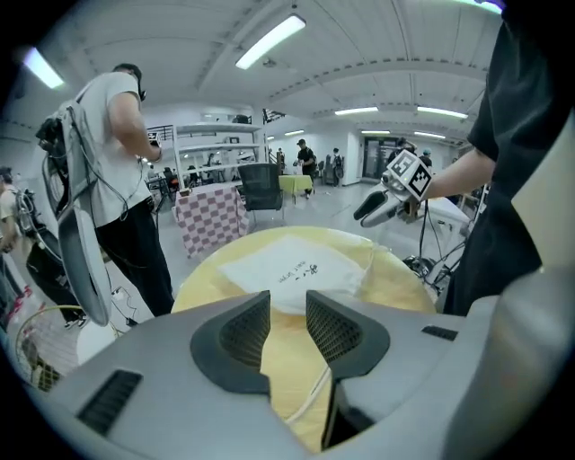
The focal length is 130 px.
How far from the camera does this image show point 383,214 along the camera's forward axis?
270 millimetres

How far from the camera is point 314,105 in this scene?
3.58m

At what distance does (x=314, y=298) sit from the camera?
97mm

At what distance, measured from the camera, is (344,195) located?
14.008 feet

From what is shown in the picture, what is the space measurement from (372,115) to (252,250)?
21.754 feet

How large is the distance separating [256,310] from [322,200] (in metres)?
3.90

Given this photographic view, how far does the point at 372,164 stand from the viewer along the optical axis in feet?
18.28

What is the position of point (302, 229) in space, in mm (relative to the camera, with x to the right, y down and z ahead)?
(58, 8, 546)

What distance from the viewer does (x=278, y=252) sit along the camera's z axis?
1.288 ft

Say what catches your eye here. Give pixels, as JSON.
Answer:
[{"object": "cord", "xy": [305, 407]}]

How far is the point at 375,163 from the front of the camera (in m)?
5.47

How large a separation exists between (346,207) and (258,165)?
8.129 feet

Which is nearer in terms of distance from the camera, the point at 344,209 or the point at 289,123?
the point at 344,209

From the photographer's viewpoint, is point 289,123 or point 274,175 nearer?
point 274,175

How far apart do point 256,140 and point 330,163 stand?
339.7 centimetres

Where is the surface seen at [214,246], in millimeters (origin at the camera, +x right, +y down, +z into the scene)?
(-881, 229, 1500)

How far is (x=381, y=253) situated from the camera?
1.266 ft

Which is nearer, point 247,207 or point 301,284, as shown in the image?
point 301,284
